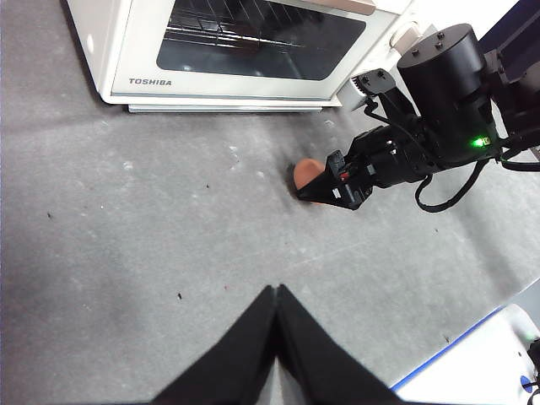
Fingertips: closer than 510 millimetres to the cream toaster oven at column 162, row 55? yes
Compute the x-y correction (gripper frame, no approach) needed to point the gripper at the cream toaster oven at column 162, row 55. left 103 millimetres / up 74 millimetres
